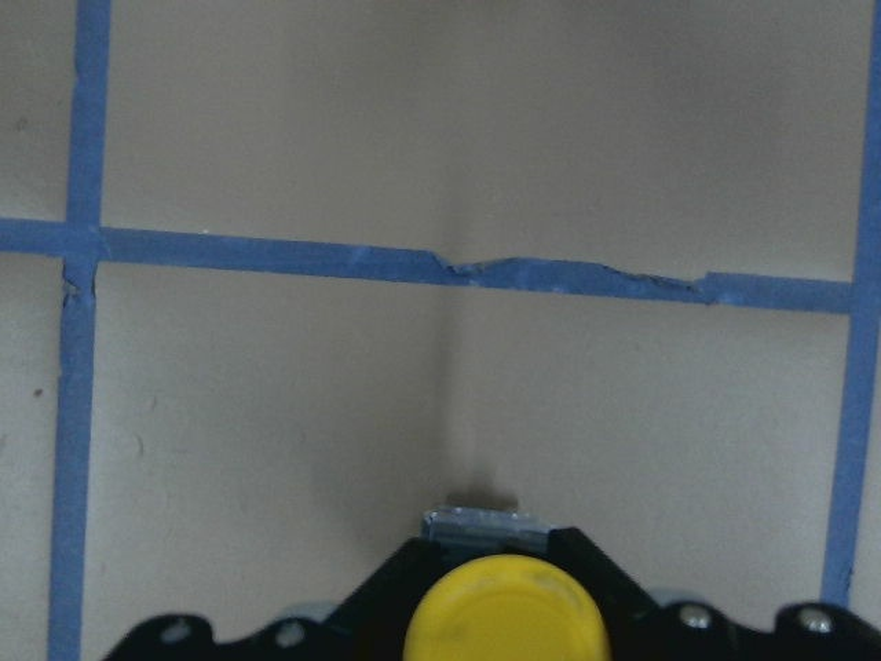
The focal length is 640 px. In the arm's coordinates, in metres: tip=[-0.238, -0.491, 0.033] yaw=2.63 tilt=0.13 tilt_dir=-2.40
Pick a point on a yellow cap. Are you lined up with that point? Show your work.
Yellow cap: pixel (508, 616)
Spot straight below the gripper: (490, 561)
Offset right in the image ≈ -0.001 m
Offset up in the image ≈ 0.004 m
Image right, in the arm's axes = (cos(yaw), sin(yaw)) = (cos(2.63), sin(2.63)) = (-0.872, 0.490)
Image up, in the arm's axes = (-sin(yaw), cos(yaw)) = (-0.490, -0.872)
Move = offset right × image right + offset up × image up = -0.001 × (-0.872, 0.490) + 0.004 × (-0.490, -0.872) = (-0.001, -0.004) m
Goal = tip + move = (-0.238, -0.491) + (-0.001, -0.004) = (-0.239, -0.495) m
Distance to move = √((-0.001)² + (-0.004)²) = 0.004 m
Lined up (within 0.02 m)? 0.004 < 0.02, so yes
